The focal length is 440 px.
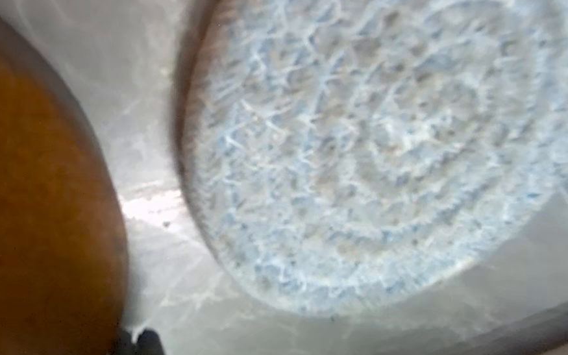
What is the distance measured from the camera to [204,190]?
0.08 m

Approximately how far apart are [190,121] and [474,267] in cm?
10.8

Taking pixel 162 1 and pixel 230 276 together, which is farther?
pixel 230 276

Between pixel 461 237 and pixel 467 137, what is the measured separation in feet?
0.09

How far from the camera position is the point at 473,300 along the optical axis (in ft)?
0.54

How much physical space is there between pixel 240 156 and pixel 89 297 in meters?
0.04

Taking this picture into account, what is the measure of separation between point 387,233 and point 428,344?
0.215 ft

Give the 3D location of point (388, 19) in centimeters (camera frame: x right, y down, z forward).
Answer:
(1.7, -2.6, 8.4)

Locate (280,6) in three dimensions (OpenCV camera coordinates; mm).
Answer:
(-1, -26, 71)

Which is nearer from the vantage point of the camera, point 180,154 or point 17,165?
point 17,165

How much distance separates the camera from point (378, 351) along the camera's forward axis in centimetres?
15.6

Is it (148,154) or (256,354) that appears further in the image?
(256,354)

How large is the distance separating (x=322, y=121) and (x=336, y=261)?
0.119 ft

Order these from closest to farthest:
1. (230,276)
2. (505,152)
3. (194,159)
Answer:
(194,159), (230,276), (505,152)

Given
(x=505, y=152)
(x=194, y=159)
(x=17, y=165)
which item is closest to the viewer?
(x=17, y=165)

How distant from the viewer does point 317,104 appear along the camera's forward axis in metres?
0.09

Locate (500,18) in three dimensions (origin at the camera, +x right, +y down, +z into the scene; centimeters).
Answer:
(3.9, -2.9, 9.7)

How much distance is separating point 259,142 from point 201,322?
51 mm

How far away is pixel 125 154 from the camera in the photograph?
0.08 m

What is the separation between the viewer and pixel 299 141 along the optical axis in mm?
88

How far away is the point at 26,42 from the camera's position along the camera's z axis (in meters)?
0.06

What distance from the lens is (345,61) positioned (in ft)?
0.27

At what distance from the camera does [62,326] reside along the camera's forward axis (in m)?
0.08
